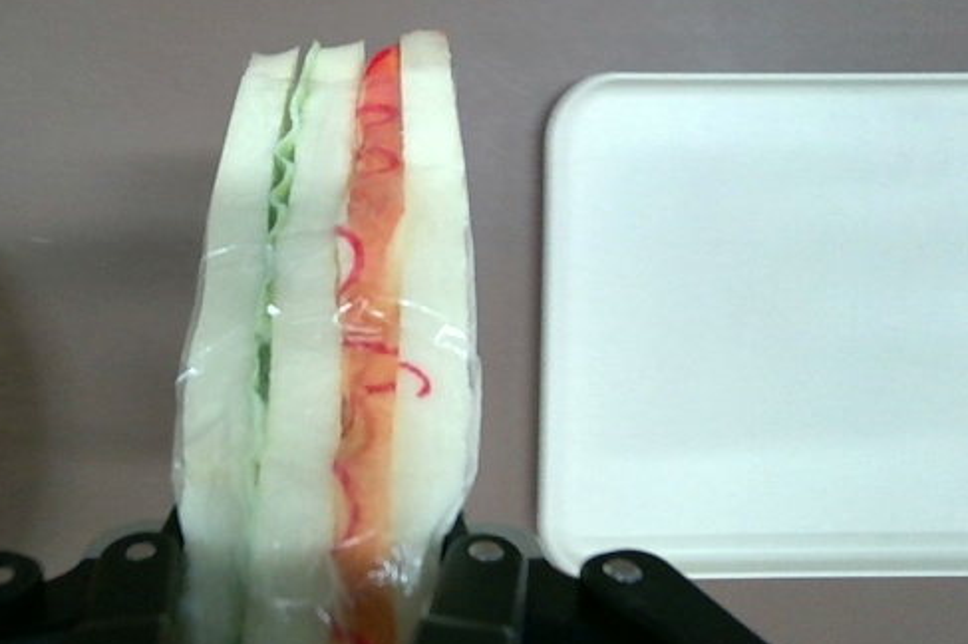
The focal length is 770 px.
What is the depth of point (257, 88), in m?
0.171
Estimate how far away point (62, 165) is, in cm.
39.4
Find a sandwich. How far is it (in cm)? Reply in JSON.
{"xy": [332, 386], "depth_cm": 12.5}
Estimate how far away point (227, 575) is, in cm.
11.4
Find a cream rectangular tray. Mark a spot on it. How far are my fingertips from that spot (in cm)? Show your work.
Where the fingertips would meet: pixel (329, 483), depth ≈ 16.3 cm
Cream rectangular tray: pixel (778, 328), depth ≈ 40.2 cm
Ahead = object depth − fingertip depth = 40.2 − 16.3 = 23.9 cm
Right of the fingertips ≈ 21.7 cm
Down from the fingertips ≈ -0.4 cm
Total distance = √(ahead² + right² + down²) = √(23.9² + 21.7² + (-0.4)²) = 32.3 cm
